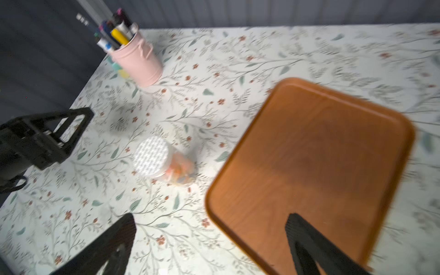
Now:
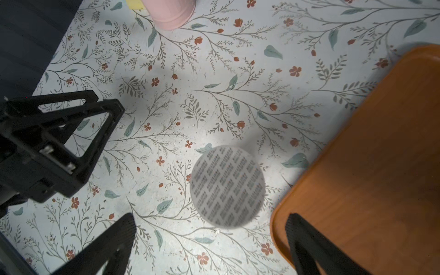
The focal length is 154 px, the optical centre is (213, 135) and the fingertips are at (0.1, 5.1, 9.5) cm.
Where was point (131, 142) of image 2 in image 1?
[115, 162]
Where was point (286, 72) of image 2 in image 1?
[216, 102]
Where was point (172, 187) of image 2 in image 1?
[142, 190]
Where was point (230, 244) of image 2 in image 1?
[180, 224]
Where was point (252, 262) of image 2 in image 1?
[195, 235]
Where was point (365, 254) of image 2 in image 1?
[267, 212]
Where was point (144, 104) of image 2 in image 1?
[126, 135]
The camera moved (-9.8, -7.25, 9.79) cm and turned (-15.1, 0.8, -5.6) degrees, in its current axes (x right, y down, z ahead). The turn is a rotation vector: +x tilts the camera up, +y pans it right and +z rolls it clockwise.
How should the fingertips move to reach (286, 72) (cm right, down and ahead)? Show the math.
In image 1: (216, 102)
Lens distortion: small
Corrected for the turn = (216, 102) rotated by (15.1, -0.8, 5.6) degrees = (220, 56)
Disparity in x = 220 - 286 = -66 px
Pixels from centre = 220 - 213 = 7 px
Depth = (focal length · move right - pixels from centre · move ahead) / disparity = (154 · (-9.8) - 7 · 9.79) / (-66) = (-1509.2 - 68.53) / (-66) = -1577.73 / (-66) = 23.9 cm
Right of the camera ≈ 11.5 cm
Down from the camera ≈ -9.1 cm
From the fingertips = (right, down, depth) - fingertips = (11.5, -9.1, 23.9) - (0.1, 5.1, 9.5) = (11.4, -14.2, 14.4) cm
Would closing now pinch that exact spot? no
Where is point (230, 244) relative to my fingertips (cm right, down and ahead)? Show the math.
In image 1: (180, 224)
Lens distortion: small
Corrected for the turn = (180, 224) rotated by (15.1, -0.8, 5.6) degrees = (175, 173)
Disparity in y = 173 - 244 = -71 px
Pixels from centre = 173 - 135 = 38 px
Depth = (focal length · move down - pixels from centre · move ahead) / disparity = (154 · (-7.25) - 38 · 9.79) / (-71) = (-1116.5 - 372.02) / (-71) = -1488.52 / (-71) = 21.0 cm
Right of the camera ≈ 2.3 cm
Down from the camera ≈ 13.9 cm
From the fingertips = (right, down, depth) - fingertips = (2.3, 13.9, 21.0) - (0.1, 5.1, 9.5) = (2.2, 8.8, 11.5) cm
Would closing now pinch that exact spot? no
